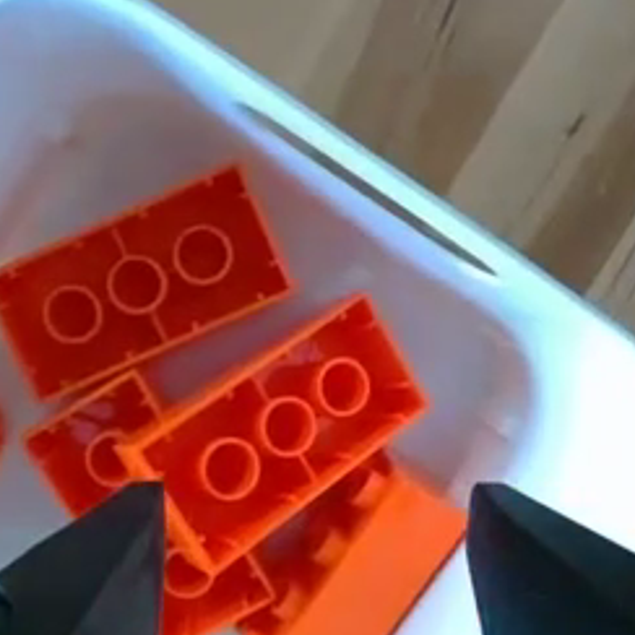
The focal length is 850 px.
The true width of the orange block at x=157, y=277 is 3.0 cm.
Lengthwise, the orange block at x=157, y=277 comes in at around 6.3 cm.
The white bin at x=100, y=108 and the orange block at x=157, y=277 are 5.3 cm apart.
